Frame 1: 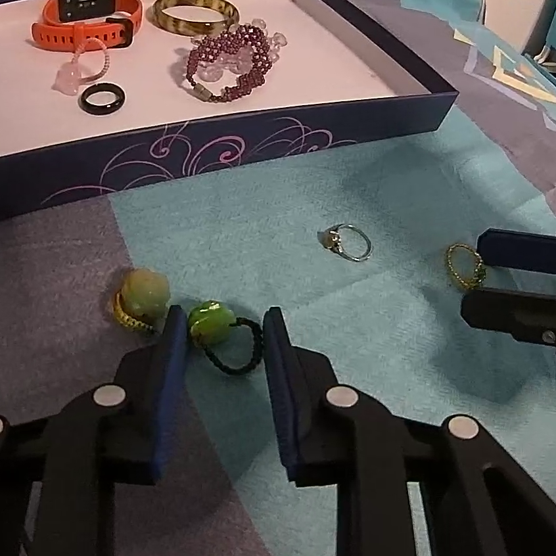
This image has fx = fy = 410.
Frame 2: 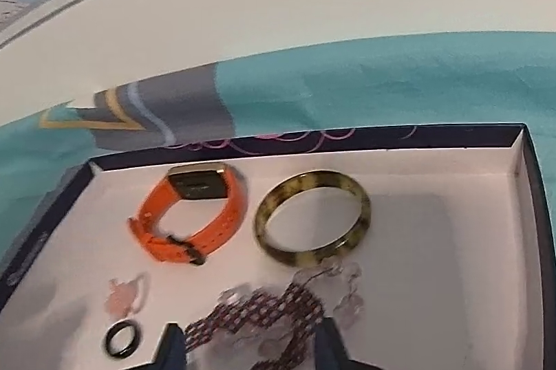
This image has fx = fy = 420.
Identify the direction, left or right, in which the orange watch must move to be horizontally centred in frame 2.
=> right
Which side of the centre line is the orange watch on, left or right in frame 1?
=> left
